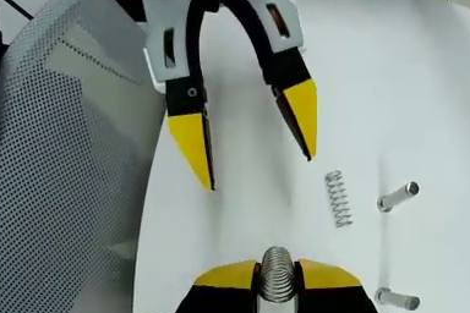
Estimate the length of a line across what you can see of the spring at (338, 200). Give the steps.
True size ≈ 5.0 cm
Edges: (331, 172), (345, 225)
Size in pixels = √((345 - 331)² + (225 - 172)²) = 55 px
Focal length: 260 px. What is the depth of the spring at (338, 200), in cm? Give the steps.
Distance from the camera = focal length · true size / size in pixels = 260 · 5.0 / 55 = 23.6 cm
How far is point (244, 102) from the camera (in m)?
0.279
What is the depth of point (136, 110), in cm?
29.5
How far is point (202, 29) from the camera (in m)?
0.333
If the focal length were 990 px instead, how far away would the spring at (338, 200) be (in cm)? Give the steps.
Distance from the camera = focal length · true size / size in pixels = 990 · 5.0 / 55 = 90.0 cm
